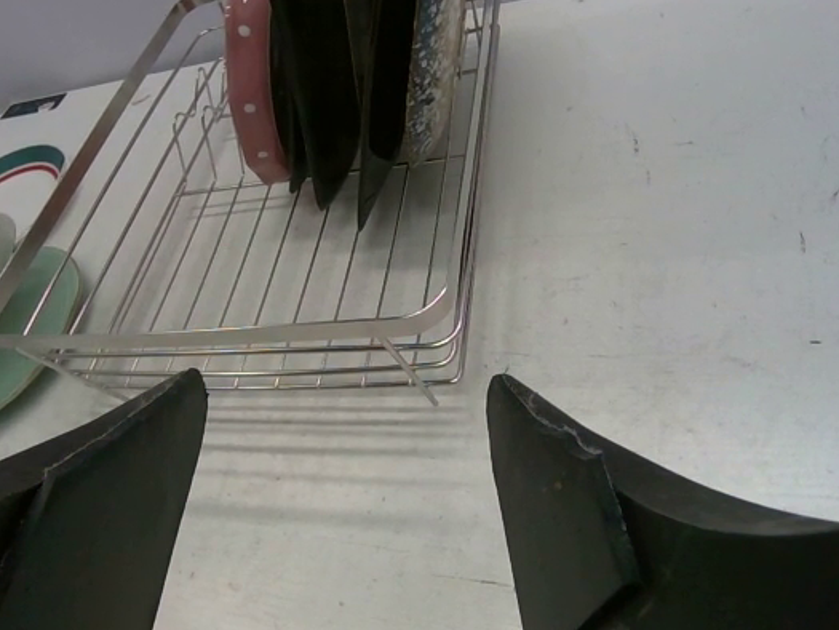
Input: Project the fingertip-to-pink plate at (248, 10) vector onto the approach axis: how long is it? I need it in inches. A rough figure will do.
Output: Along the tool axis, the pink plate sits beyond the tool tip by 12 inches.
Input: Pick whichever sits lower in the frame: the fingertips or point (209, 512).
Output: Point (209, 512) is lower in the frame.
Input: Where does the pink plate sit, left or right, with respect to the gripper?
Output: To line up with the pink plate, the gripper must shift left.
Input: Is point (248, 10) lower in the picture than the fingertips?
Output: No.
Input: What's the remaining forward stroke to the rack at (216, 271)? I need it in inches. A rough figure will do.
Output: Depth-wise, along the approach, the rack lies in front of the fingers by 11 inches.
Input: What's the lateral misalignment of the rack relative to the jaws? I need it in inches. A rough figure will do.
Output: In the left-right direction, the rack is displaced from the claw by 5 inches to the left.
